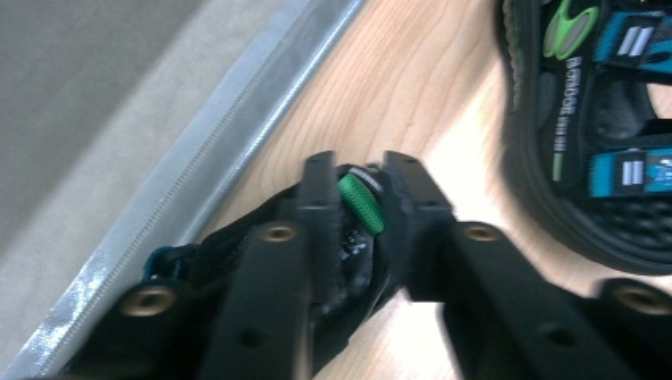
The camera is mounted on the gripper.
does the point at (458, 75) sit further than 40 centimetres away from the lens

nope

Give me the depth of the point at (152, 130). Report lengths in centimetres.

19.4 centimetres

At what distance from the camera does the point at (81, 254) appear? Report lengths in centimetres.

18.3 centimetres

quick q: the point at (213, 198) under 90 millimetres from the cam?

nope

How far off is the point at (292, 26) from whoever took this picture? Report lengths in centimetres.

20.6 centimetres

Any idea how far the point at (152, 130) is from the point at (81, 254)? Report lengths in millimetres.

77 millimetres

